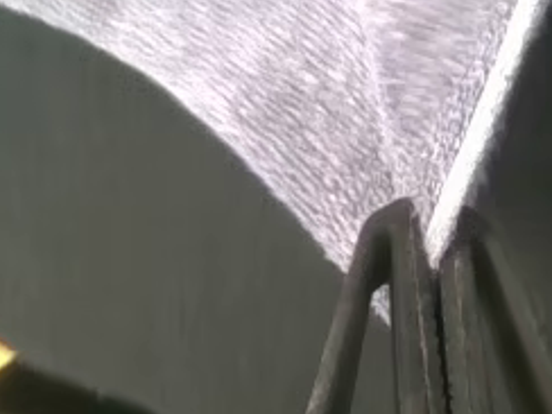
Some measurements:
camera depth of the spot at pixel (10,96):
25.9 cm
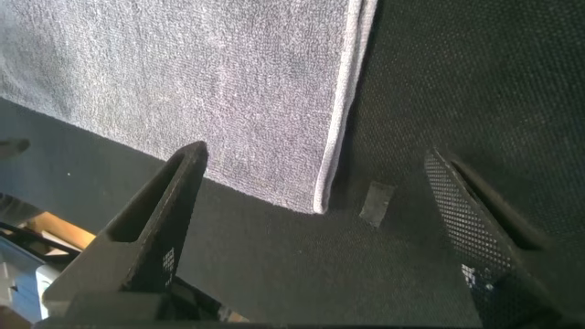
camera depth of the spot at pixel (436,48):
14.1 cm
